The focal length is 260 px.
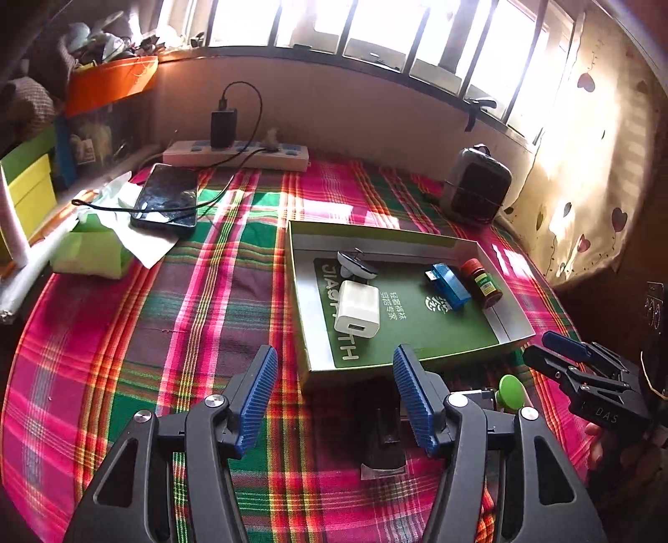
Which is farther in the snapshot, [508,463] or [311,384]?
[311,384]

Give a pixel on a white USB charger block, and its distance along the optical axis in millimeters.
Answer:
(358, 309), 196 millimeters

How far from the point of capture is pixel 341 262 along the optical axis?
8.96 inches

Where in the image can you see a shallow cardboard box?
[301,301]

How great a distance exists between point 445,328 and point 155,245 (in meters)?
0.290

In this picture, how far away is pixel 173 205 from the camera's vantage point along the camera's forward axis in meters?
0.240

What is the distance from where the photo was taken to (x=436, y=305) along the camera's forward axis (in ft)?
0.828

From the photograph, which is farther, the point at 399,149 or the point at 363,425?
the point at 399,149

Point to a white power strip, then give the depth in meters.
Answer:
(278, 161), 0.383 meters

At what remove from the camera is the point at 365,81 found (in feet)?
1.302

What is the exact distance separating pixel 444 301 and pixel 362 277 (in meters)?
0.101

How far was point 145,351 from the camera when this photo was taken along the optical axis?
150 mm

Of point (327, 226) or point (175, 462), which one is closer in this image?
point (175, 462)

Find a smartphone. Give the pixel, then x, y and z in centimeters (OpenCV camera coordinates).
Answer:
(167,201), at (-19.0, -9.5, 23.9)

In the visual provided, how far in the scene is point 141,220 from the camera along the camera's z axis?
0.197 m

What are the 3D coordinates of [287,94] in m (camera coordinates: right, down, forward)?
(-0.092, -0.377, 0.406)

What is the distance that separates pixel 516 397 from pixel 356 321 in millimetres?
153

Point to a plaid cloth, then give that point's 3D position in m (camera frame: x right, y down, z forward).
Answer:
(201, 318), at (-0.104, 0.027, 0.182)

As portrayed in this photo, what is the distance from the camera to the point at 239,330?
183 mm

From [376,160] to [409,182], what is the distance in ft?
0.302

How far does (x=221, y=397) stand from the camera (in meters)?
0.076

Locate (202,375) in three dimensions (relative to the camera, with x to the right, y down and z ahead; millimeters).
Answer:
(-90, 63, 153)
